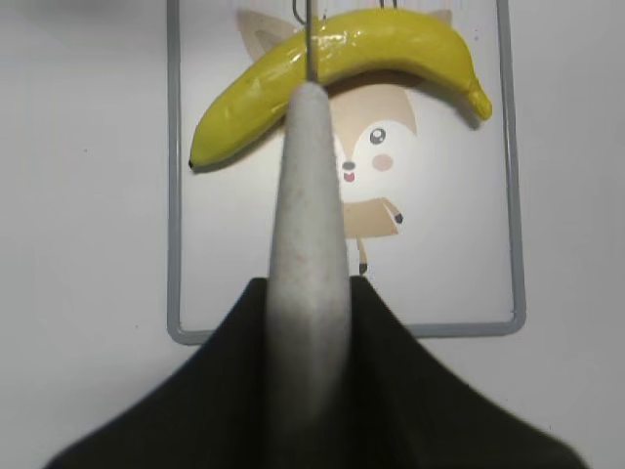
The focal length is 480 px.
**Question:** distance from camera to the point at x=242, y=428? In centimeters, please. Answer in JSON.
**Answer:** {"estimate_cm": 6.8}

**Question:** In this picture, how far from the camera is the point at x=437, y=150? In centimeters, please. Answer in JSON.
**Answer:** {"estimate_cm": 30.5}

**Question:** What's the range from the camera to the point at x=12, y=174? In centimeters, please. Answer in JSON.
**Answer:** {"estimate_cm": 30.2}

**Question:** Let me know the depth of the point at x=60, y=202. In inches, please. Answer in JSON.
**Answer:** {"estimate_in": 11.9}

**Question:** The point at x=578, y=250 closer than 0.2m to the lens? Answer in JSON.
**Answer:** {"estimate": false}

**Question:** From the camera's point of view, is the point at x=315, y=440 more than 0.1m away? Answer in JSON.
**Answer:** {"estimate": false}

